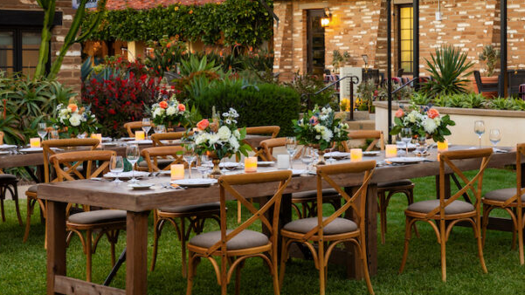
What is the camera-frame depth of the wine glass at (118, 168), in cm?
607.0
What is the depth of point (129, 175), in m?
6.109
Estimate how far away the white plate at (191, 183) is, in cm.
587.5
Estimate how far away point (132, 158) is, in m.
6.098
